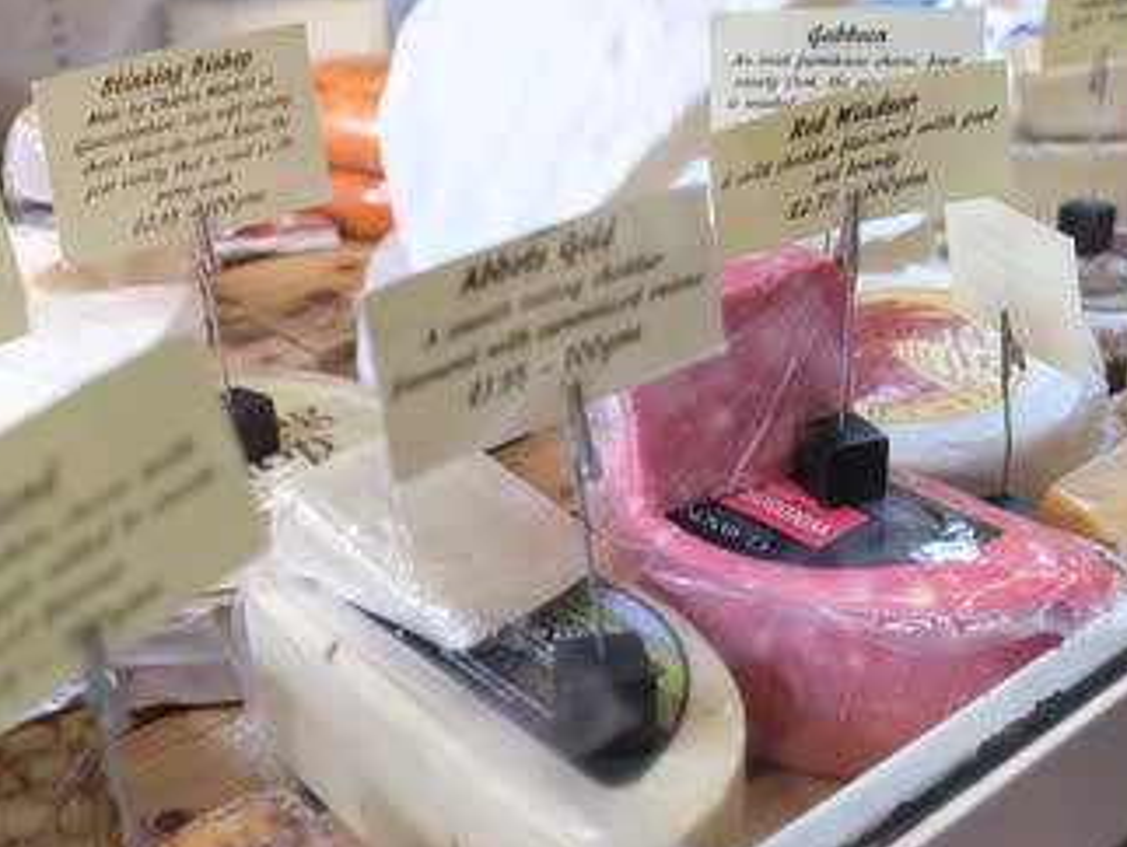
When you look at this photo, can you tell me which of the two, the white price card at x=540, y=327 or the surface at x=624, y=82, is positioned farther away from the camera that took it? surface at x=624, y=82
When you look at this photo, can you tell me which of the two, the surface at x=1030, y=607 or the surface at x=106, y=621, is positioned farther away from the camera that took it? surface at x=1030, y=607
How far does the block of pale cheese at x=428, y=544 lie from the point of view of this shot? In m, please. Leave out the unit. 0.601
What's the depth of the pink waxed cheese at x=862, y=621 in this frame? In m, please. Leave out the unit. 0.617
Estimate how far from the lens the surface at x=911, y=572 is. In m, please. Leave out the unit. 0.629
How far apart are the block of pale cheese at x=428, y=544 and the white price card at x=540, y=327 in real space, point to point? In m, please. Leave out the unit. 0.096
how far between the pink waxed cheese at x=862, y=621 and the surface at x=1030, y=607
In m, please. Leave out the unit. 0.048
